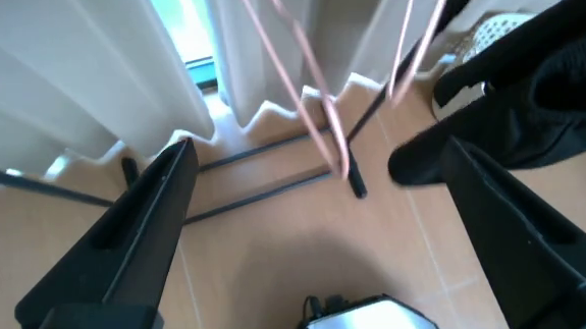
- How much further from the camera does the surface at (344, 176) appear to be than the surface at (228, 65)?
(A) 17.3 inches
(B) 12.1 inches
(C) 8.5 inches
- A
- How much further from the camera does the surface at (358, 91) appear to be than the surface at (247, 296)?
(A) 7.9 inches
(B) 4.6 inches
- A
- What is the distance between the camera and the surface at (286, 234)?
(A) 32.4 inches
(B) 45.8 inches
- B
